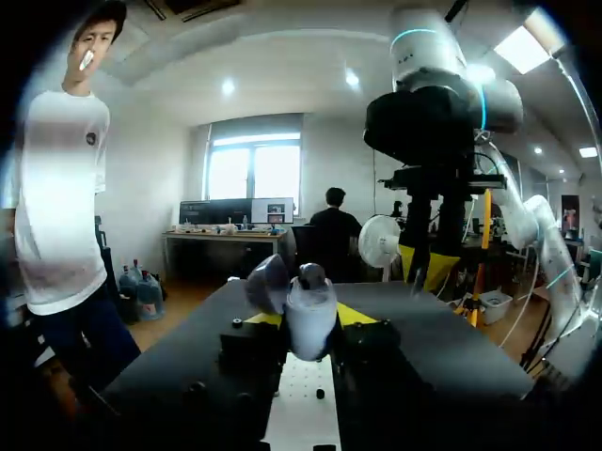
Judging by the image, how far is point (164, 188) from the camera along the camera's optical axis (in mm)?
2247

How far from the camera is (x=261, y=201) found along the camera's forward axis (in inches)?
99.68

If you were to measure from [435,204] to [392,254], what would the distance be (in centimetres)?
219.8

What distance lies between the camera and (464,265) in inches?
52.66

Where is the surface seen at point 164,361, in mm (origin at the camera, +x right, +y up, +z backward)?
(-252, -227, -213)

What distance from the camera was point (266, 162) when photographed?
293.1cm

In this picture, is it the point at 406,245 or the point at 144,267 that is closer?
the point at 406,245

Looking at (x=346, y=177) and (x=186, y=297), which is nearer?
(x=186, y=297)

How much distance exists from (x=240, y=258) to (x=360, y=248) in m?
2.224

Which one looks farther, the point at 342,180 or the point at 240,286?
the point at 342,180

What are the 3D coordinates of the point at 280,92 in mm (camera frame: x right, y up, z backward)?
(-379, 1798, -2122)

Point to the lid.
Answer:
[268,283]

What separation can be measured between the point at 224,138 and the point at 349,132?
6.701 feet

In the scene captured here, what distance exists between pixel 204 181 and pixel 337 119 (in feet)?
7.772

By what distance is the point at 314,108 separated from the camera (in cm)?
254.2

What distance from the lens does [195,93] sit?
180.6 cm

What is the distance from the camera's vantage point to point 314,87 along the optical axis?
6.702 feet

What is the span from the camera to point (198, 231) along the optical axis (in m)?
2.358
